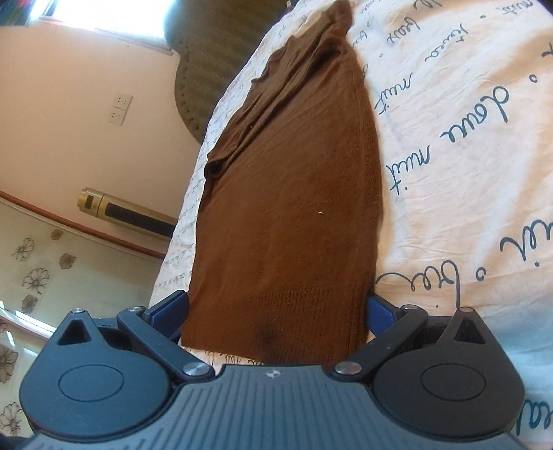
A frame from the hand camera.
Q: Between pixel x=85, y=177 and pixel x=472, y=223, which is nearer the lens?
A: That's pixel x=472, y=223.
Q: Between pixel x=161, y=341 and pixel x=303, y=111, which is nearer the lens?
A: That's pixel x=161, y=341.
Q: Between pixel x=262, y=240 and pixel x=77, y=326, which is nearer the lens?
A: That's pixel x=77, y=326.
